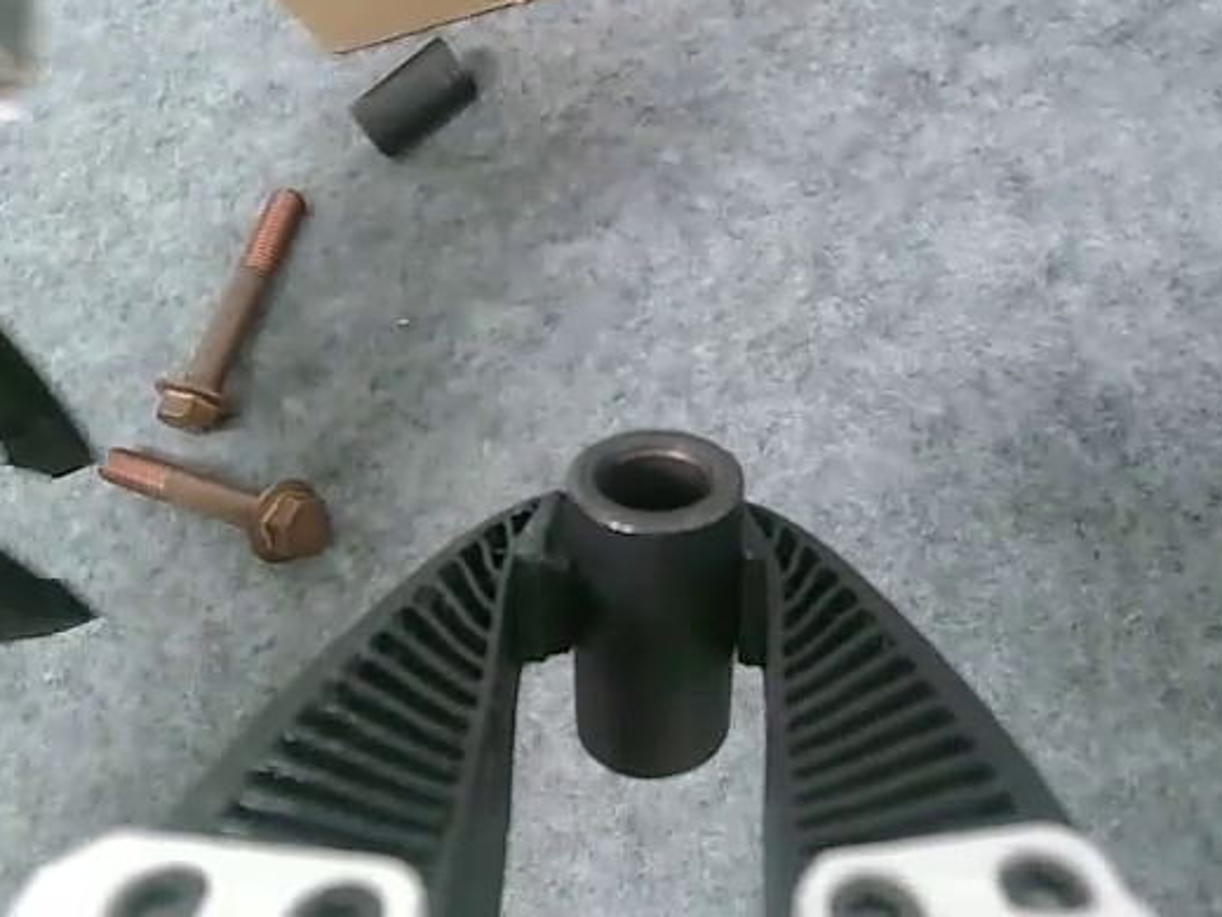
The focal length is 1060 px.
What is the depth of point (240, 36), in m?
0.352
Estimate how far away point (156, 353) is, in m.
0.305
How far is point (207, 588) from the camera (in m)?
0.269
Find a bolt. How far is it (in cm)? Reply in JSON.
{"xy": [198, 405], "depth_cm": 27.6}
